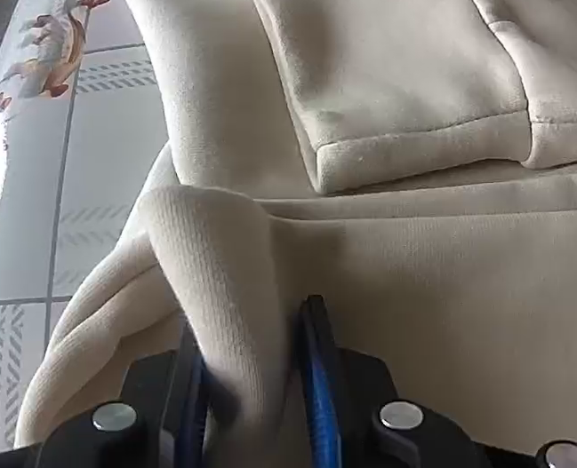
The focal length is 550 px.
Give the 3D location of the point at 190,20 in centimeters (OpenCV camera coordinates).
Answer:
(-3.2, -7.0, 16.8)

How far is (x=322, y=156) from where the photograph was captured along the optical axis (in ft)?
0.456

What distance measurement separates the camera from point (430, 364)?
0.120m

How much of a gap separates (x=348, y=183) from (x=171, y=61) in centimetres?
6.7

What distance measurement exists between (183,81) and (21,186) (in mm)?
67

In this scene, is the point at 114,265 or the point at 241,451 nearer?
the point at 241,451

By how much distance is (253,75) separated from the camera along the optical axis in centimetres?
15.9

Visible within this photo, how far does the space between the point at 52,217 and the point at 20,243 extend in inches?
0.55

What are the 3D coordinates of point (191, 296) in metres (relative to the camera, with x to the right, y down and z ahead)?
(-0.018, 0.012, 0.101)

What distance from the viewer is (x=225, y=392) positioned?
0.317 feet

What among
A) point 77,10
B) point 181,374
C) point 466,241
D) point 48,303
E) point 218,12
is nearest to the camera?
point 181,374

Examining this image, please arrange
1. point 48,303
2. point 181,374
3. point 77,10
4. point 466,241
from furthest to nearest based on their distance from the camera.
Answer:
point 77,10 > point 48,303 > point 466,241 > point 181,374

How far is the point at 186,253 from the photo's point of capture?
10.3 cm

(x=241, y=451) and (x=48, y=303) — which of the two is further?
(x=48, y=303)

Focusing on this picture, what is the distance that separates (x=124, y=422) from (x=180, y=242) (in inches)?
1.53

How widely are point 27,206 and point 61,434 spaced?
112 mm

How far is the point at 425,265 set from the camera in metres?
0.125

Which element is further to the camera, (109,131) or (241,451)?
(109,131)

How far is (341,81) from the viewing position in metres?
0.154

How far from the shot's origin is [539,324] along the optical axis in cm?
12.1

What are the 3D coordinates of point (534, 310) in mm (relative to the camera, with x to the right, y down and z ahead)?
(60, 19, 122)

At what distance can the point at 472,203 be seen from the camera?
0.133 meters

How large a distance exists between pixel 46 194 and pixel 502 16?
157 mm
